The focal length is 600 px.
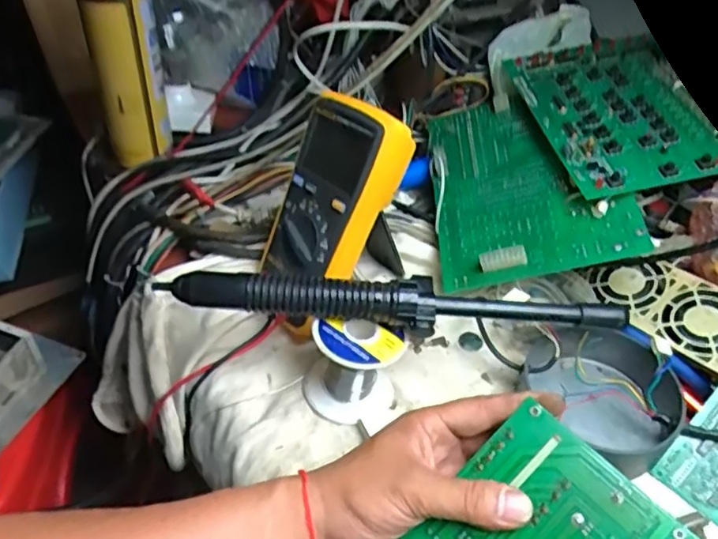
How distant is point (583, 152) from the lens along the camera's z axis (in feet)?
1.651

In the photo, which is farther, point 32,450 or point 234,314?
point 32,450

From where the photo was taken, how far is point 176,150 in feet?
2.061

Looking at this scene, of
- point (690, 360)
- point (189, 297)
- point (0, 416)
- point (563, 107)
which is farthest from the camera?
point (0, 416)

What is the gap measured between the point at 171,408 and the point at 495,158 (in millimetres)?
358

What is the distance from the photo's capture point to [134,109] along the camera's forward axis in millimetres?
621

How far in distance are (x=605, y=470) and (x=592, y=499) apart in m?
0.017

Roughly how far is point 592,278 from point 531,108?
0.169 metres

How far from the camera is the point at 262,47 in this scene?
706 mm

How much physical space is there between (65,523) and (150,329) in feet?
0.629

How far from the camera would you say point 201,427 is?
1.514ft

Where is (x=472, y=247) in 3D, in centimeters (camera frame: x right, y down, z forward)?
(9.5, -1.8, 50.6)

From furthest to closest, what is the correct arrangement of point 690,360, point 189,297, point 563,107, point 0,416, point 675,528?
1. point 0,416
2. point 563,107
3. point 690,360
4. point 189,297
5. point 675,528

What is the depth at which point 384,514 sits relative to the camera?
0.322m

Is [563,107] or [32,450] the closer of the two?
[563,107]

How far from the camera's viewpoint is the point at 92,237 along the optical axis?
2.064 ft

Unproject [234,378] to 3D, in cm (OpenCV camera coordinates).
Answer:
(-9.3, 8.1, 45.1)

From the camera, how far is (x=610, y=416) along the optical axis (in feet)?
1.456

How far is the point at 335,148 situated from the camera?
1.456 ft

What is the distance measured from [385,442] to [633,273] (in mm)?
273

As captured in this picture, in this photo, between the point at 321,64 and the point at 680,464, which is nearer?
the point at 680,464

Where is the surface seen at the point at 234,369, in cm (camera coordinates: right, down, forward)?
(-9.4, 7.5, 45.6)

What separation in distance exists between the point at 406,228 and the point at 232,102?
1.006ft
